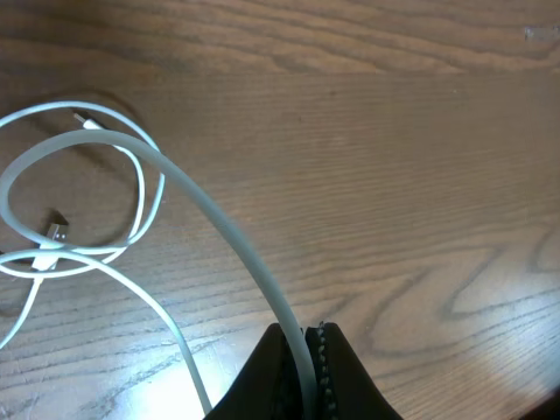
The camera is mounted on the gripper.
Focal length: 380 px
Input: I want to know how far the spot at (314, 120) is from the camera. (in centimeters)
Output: 29.4 cm
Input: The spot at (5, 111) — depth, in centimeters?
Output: 21.7 cm
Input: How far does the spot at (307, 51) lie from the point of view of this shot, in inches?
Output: 11.5 in
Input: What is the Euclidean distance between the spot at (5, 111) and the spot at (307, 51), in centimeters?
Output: 20.0 cm
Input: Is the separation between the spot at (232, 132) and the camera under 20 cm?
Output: No
